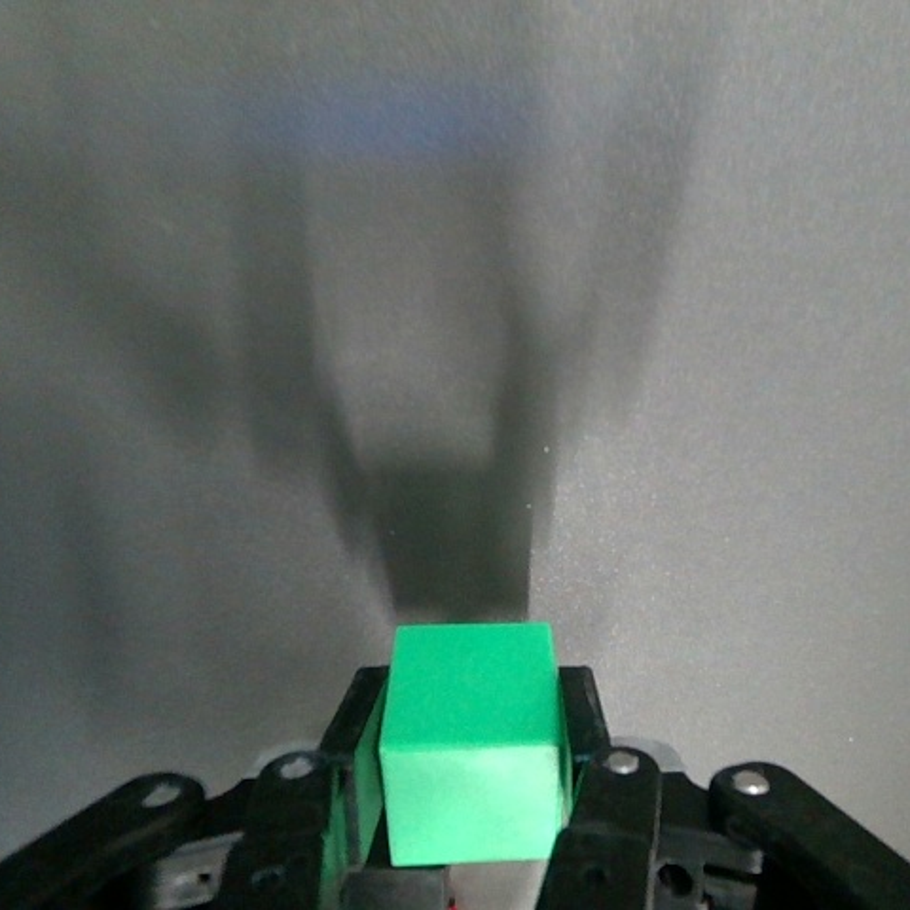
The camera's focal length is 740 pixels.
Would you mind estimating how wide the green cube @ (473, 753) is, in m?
0.033 meters
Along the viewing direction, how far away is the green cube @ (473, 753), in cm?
13.4 centimeters
